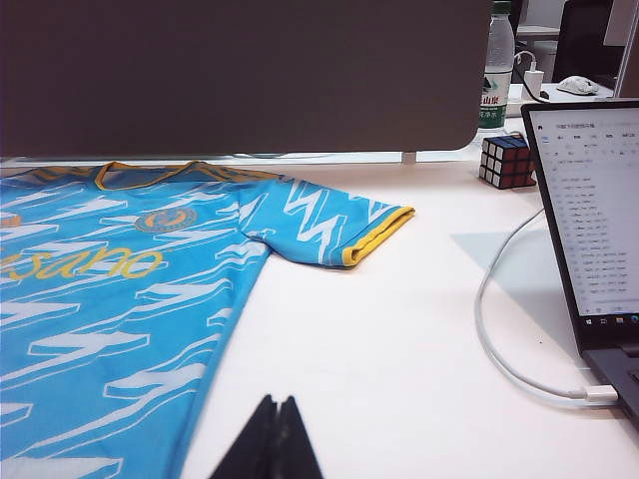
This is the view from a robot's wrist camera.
(1) right shift needed to reach the open laptop at 589,219?
A. No
B. Yes
Solution: B
(2) How far past the fingertips, in the pointing direction, is the open laptop at 589,219?
A. 45.6 centimetres
B. 24.4 centimetres
Solution: B
